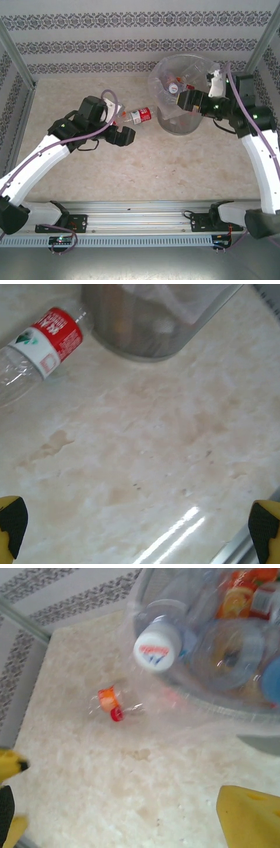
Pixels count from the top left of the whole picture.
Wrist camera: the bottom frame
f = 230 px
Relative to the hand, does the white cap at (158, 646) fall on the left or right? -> right
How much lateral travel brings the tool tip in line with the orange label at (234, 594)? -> right 142 mm
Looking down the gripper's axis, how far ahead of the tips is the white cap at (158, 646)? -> 96 mm
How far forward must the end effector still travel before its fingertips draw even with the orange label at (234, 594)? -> 230 mm
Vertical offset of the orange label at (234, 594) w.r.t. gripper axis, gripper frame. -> up 79 mm
